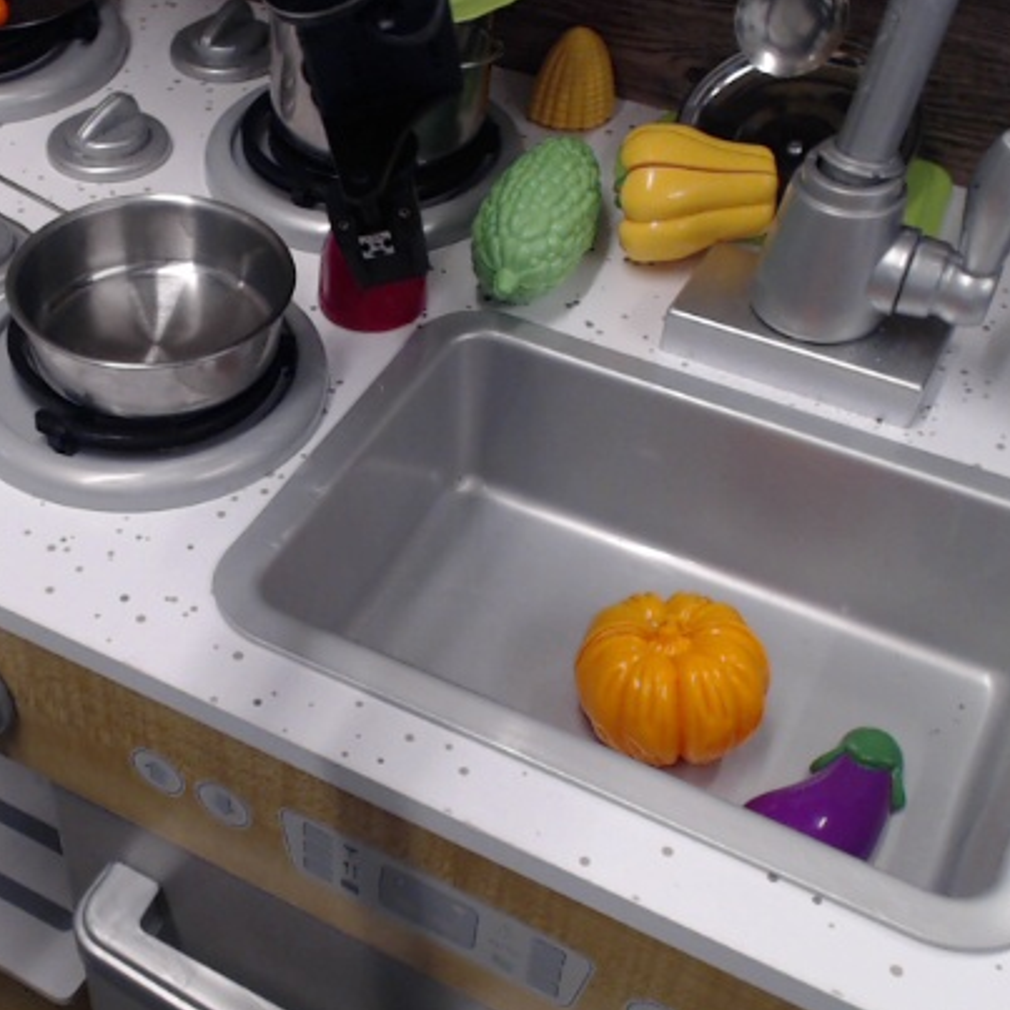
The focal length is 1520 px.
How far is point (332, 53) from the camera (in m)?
0.474
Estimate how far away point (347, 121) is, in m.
0.492
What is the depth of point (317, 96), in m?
0.490
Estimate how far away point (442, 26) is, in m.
0.467
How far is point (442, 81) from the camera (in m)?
0.484
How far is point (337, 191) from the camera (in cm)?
49.7
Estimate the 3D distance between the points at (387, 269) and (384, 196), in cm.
4.4
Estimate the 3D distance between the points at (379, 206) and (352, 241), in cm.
1.8
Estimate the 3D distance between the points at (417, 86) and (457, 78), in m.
0.013
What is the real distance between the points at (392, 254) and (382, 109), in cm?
5.2
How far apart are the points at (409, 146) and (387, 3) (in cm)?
10.4
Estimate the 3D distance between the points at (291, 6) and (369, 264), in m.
0.098
